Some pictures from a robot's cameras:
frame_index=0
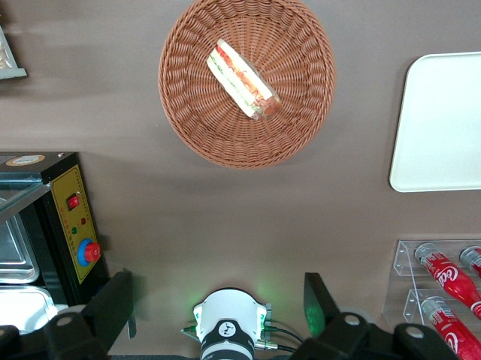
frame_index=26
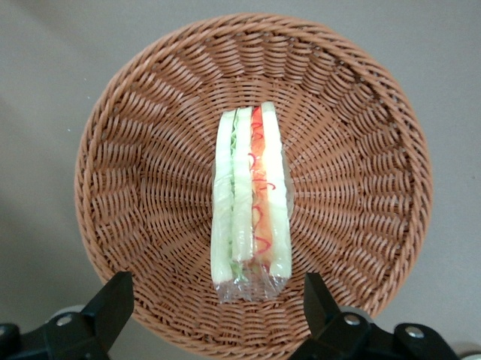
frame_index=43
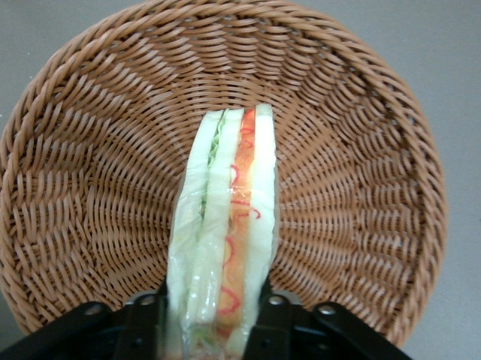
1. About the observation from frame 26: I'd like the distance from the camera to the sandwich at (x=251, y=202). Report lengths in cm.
Approx. 18.7 centimetres.
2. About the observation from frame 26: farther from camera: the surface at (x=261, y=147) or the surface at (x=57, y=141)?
The surface at (x=57, y=141).
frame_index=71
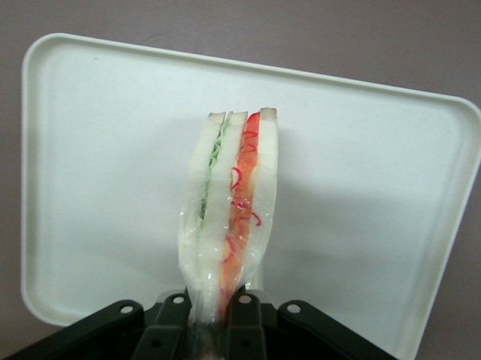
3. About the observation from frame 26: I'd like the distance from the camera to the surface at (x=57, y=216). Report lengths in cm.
Approx. 30.3 centimetres.
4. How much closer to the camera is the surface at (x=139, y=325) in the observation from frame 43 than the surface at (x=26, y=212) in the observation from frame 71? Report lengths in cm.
17.1 centimetres.
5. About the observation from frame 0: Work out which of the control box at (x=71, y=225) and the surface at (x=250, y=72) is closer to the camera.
The surface at (x=250, y=72).
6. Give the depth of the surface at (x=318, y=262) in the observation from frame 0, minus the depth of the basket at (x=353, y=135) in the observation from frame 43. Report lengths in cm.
48.3 centimetres.
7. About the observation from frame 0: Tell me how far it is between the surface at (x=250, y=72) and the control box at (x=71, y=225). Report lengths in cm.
Approx. 44.2 centimetres.
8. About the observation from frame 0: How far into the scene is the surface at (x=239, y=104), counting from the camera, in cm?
Approx. 44.3 centimetres.
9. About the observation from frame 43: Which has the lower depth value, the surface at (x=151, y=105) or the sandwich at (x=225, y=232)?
The sandwich at (x=225, y=232).
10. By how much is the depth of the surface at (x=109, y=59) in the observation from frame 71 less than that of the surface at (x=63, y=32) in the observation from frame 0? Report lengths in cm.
26.0 centimetres.
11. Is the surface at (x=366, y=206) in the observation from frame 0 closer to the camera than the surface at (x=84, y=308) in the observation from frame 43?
No.
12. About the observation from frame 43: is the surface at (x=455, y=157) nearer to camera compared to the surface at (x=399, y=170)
No.
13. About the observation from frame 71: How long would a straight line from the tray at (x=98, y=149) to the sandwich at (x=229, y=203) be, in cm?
Approx. 17.6 centimetres.
